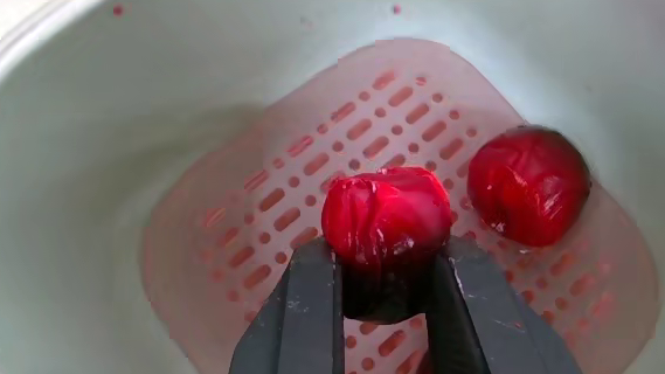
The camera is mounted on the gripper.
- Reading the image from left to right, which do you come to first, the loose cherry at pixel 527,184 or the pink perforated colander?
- The pink perforated colander
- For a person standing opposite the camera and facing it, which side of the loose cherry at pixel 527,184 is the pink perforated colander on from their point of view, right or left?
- Right
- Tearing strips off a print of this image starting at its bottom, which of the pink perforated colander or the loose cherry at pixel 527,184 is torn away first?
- The pink perforated colander
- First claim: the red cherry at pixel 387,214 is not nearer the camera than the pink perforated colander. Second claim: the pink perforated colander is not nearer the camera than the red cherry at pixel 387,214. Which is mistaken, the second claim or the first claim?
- The first claim
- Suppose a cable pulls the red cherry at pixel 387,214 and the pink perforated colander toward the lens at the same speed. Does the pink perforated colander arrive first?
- No
